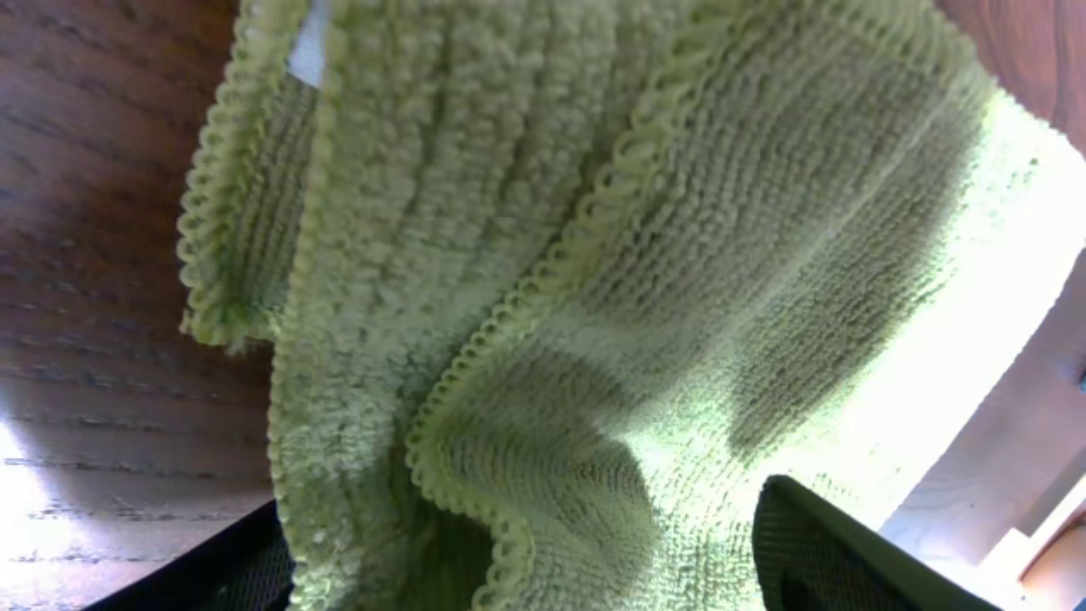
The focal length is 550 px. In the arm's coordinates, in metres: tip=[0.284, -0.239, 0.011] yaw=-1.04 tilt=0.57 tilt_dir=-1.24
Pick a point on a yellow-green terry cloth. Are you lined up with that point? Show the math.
Yellow-green terry cloth: pixel (642, 246)
Where the gripper would land: (536, 493)
Gap right in the image ~ 0.018 m
Gap up in the image ~ 0.043 m
Image right, in the arm's axes = (cos(yaw), sin(yaw)) = (cos(-1.04), sin(-1.04)) = (0.506, -0.862)
Image up, in the arm's axes = (-sin(yaw), cos(yaw)) = (0.862, 0.506)
Move = gap right * image right + gap up * image up = 0.018 * (0.506, -0.862) + 0.043 * (0.862, 0.506) = (0.046, 0.006) m
Goal = tip + move = (0.284, -0.239) + (0.046, 0.006) = (0.330, -0.233) m
Distance to move = sqrt(0.046**2 + 0.006**2) = 0.046 m
Lined up (within 0.02 m)? 0.046 >= 0.02, so no
